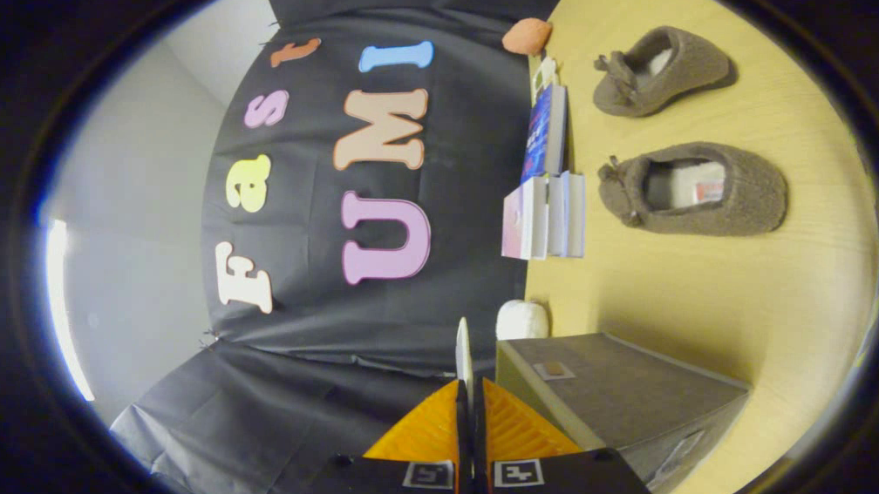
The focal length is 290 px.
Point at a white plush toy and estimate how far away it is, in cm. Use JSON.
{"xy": [522, 315], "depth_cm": 60.3}
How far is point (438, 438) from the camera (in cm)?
9.0
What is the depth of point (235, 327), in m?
0.827
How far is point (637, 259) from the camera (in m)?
0.326
